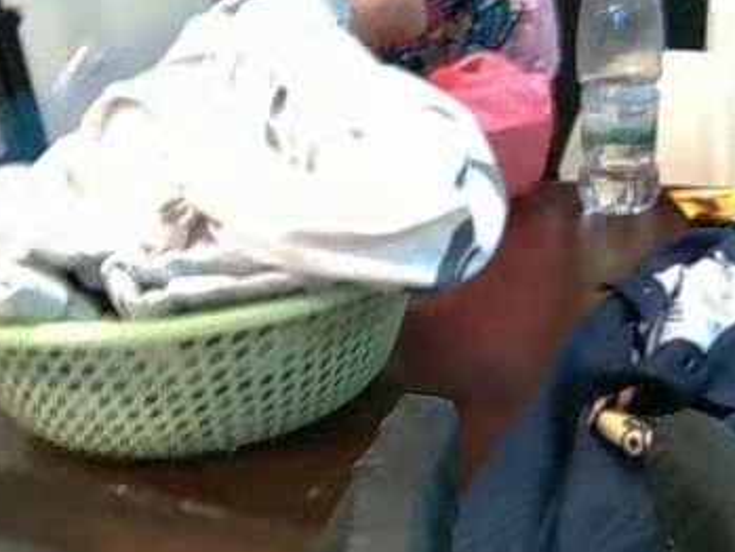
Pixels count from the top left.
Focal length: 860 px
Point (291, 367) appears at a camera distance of 17 in.
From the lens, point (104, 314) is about 16 in away.
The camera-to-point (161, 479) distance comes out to 17 in.
